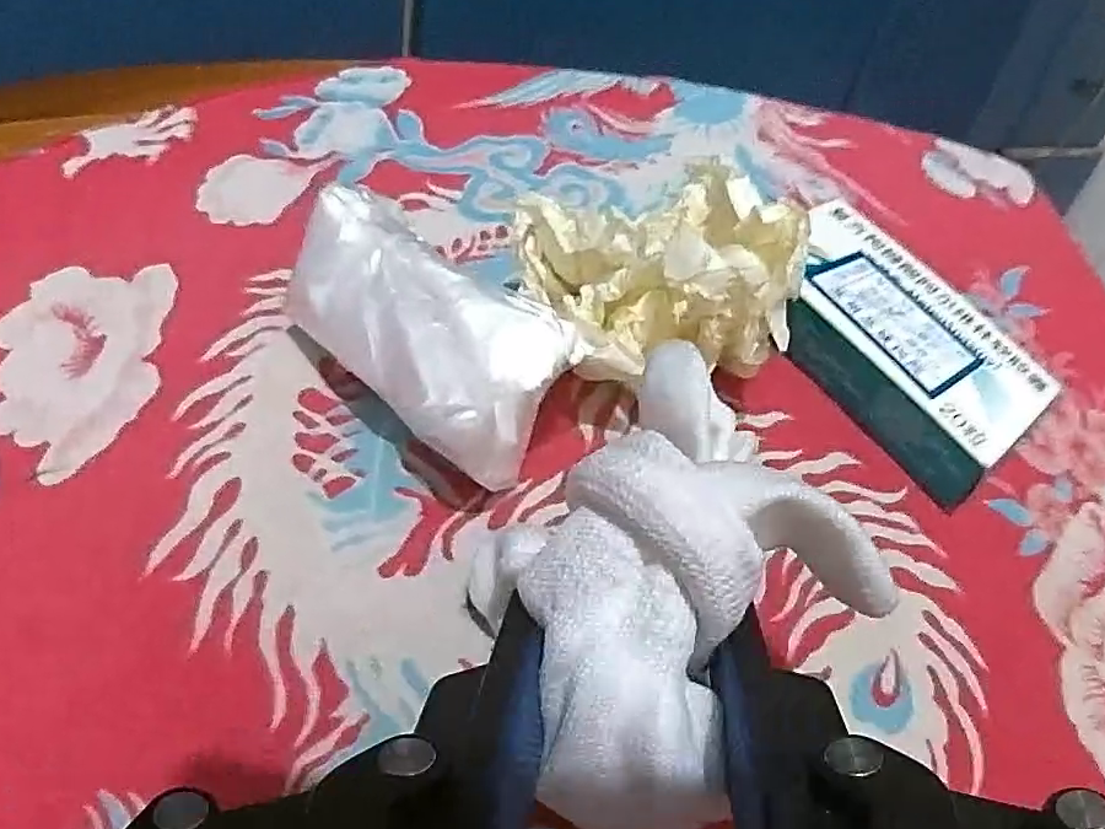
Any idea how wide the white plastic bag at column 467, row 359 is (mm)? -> Maybe 30 millimeters.
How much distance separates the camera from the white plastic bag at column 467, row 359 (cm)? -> Approximately 14.2 centimeters.
